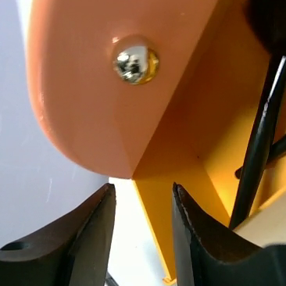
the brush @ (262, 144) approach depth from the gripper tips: 46 millimeters
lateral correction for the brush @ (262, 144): right: 72 millimeters
